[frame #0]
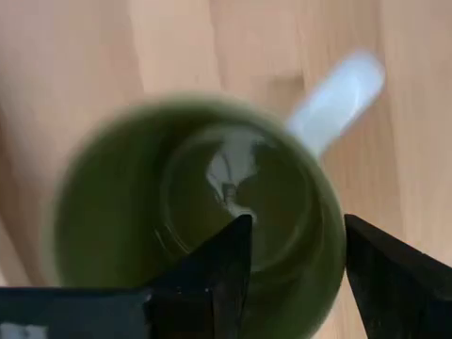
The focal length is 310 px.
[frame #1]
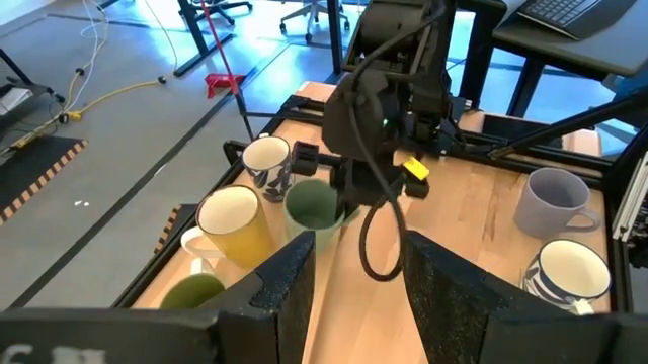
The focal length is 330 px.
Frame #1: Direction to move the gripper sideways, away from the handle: right.
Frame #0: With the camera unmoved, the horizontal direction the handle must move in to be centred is left.
